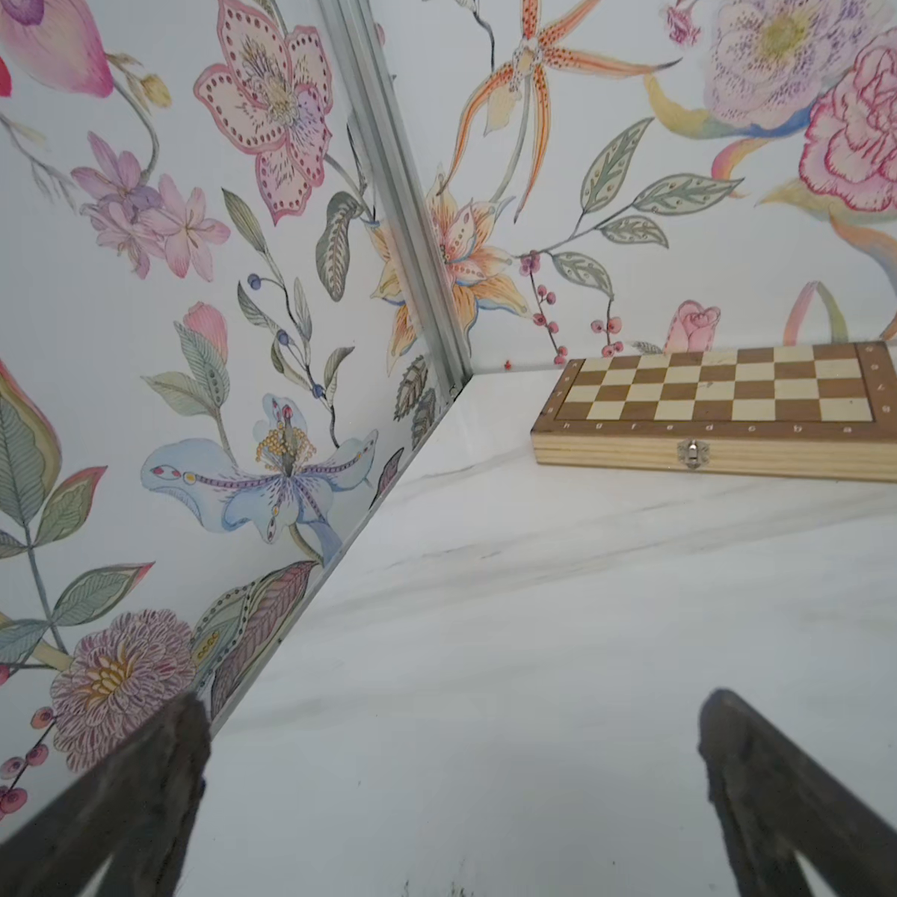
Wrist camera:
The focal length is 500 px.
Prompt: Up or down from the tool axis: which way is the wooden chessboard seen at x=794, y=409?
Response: down

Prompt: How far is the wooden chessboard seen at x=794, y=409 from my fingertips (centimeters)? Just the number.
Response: 33

